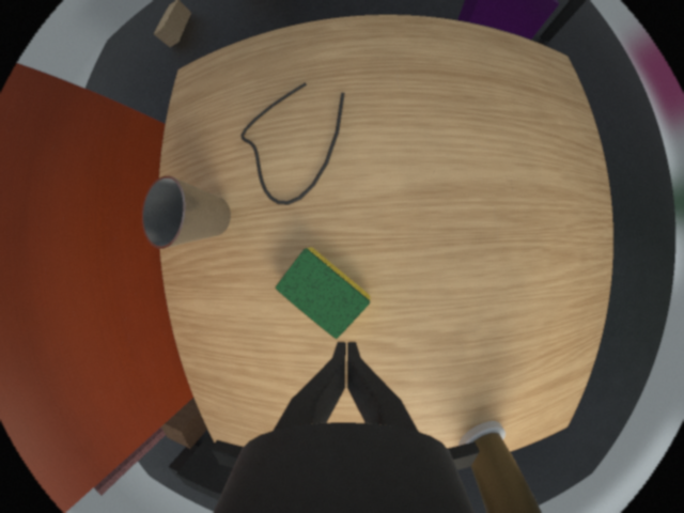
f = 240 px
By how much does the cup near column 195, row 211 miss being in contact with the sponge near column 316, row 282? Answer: 11 cm
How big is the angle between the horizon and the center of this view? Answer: 82°
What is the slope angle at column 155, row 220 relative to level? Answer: 83°
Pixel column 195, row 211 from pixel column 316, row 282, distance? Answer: 16 cm
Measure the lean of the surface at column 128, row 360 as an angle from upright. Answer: 0°
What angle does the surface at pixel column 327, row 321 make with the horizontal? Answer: 0°
